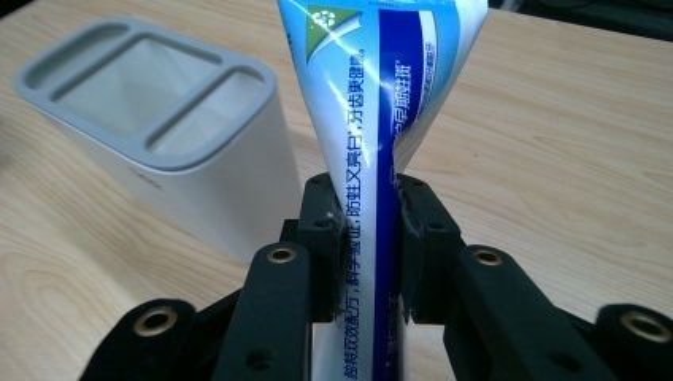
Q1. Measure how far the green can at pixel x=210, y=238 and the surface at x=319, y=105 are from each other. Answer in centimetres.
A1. I can't spot any green can.

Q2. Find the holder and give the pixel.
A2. x=159, y=135

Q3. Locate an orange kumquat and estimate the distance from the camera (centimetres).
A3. I don't see an orange kumquat.

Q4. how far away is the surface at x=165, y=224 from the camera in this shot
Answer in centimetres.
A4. I'd say 26.3cm.

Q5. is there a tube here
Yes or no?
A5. Yes

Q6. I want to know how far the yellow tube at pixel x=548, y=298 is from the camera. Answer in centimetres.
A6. I can't tell, because I don't see any yellow tube.

